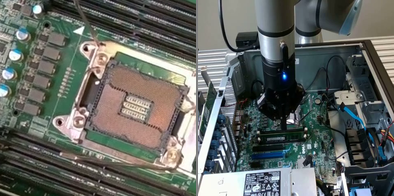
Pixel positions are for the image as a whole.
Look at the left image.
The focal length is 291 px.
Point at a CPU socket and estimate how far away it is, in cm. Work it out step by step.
Position in the image: (133, 103)
Edge pixels: (97, 94), (175, 122)
Size in pixels = √((175 − 97)² + (122 − 94)²) = 83 px
Real size ≈ 5.9 cm
Depth = focal length × real size / size in pixels = 291 × 5.9 / 83 = 20.7 cm
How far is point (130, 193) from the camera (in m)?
0.207
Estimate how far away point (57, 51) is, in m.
0.202
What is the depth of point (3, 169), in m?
0.211
